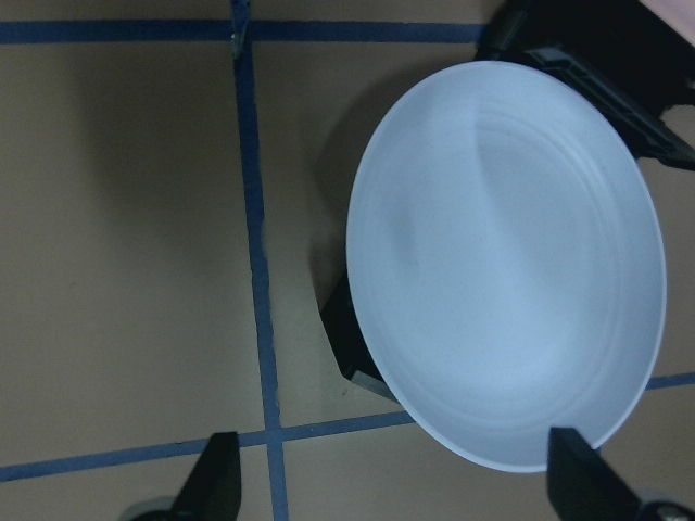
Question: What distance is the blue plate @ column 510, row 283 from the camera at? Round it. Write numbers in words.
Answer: Thirty centimetres.

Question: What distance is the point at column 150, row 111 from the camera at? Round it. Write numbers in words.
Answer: Twenty-six centimetres.

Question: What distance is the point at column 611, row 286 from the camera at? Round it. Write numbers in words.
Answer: Thirty centimetres.

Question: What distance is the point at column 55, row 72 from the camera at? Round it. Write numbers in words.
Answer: Twenty-four centimetres.

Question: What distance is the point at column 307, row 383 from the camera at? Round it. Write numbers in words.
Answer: Thirty-one centimetres.

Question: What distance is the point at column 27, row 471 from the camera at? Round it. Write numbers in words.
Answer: Twenty-eight centimetres.

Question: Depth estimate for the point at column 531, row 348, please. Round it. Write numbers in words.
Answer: Thirty centimetres.

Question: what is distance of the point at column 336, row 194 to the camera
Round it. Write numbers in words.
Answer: Twenty-nine centimetres.

